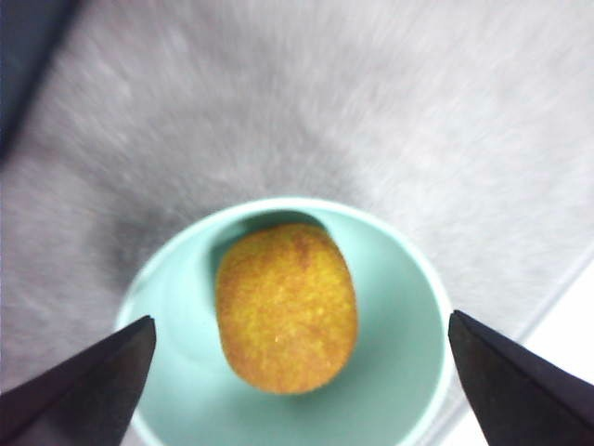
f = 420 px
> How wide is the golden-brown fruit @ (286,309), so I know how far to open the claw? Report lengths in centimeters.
5.6 cm
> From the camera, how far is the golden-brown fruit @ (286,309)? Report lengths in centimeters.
15.6 cm
